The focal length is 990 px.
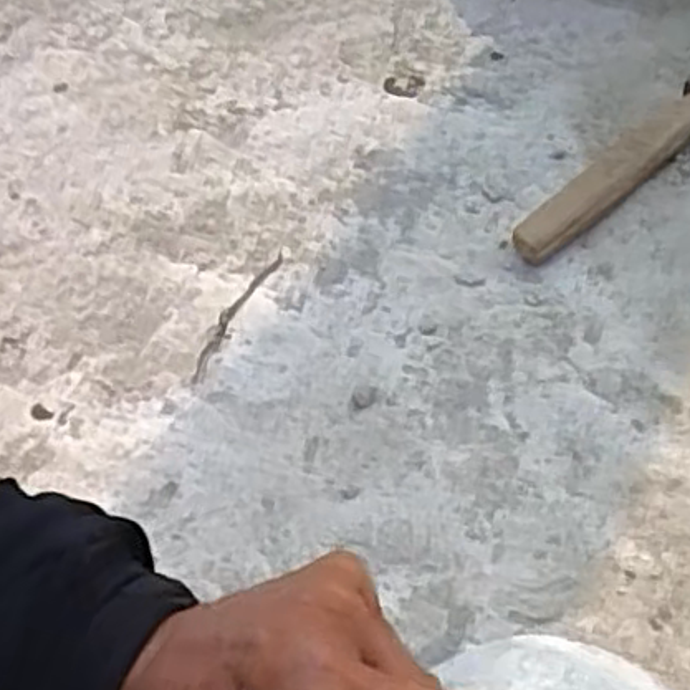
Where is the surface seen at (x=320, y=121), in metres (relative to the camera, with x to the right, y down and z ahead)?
(-0.020, -0.193, 0.857)

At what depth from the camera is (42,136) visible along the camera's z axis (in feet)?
2.904

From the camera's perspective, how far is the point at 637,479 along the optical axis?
1.957 ft

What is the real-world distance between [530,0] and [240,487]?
573 mm

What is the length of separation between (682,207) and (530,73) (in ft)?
0.688

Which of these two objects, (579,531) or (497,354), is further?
(497,354)

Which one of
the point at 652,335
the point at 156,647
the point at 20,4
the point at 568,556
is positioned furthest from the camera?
the point at 20,4

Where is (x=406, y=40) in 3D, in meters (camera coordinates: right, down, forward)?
(0.058, -0.285, 0.918)

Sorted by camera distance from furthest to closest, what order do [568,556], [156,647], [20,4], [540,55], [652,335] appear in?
[20,4]
[540,55]
[652,335]
[568,556]
[156,647]

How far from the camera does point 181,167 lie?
2.755ft

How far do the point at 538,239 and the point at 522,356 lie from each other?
0.098 metres

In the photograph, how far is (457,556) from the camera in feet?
1.921

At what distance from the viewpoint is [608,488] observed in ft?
1.959

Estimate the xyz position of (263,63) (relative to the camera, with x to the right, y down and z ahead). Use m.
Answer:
(-0.072, -0.257, 0.915)

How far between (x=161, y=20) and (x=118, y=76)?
0.100 metres

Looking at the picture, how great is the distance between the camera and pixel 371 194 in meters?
0.802

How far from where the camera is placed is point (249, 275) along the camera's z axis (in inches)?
29.79

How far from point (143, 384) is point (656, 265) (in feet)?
1.238

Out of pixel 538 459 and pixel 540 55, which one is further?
pixel 540 55

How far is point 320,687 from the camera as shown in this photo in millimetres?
268

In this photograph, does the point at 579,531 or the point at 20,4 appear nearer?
the point at 579,531

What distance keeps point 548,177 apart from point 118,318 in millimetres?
347

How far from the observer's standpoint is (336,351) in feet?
2.287
